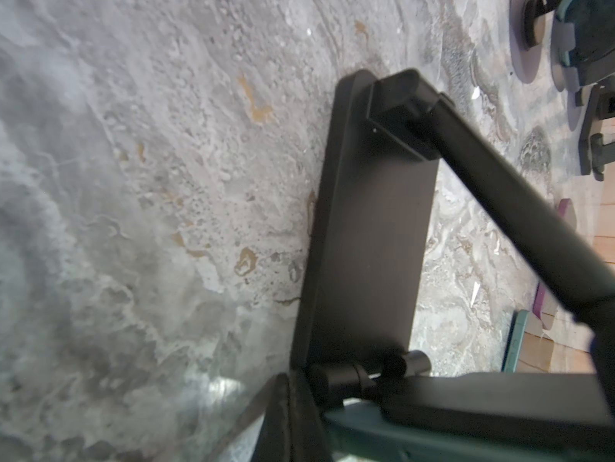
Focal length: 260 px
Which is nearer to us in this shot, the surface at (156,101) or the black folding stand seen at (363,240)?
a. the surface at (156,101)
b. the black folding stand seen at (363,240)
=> a. the surface at (156,101)
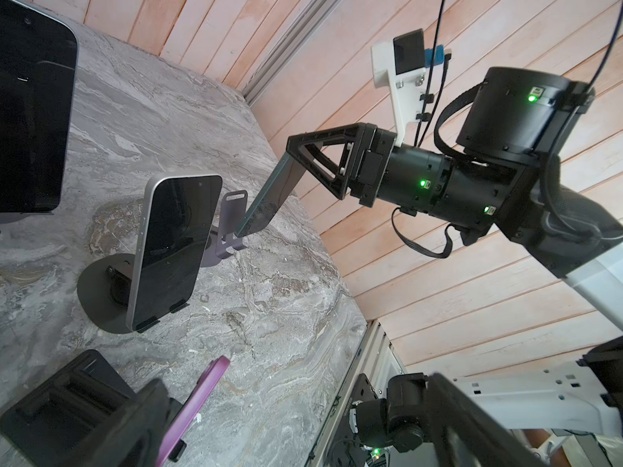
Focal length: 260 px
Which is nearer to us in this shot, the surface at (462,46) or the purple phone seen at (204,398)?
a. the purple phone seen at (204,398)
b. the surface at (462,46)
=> a. the purple phone seen at (204,398)
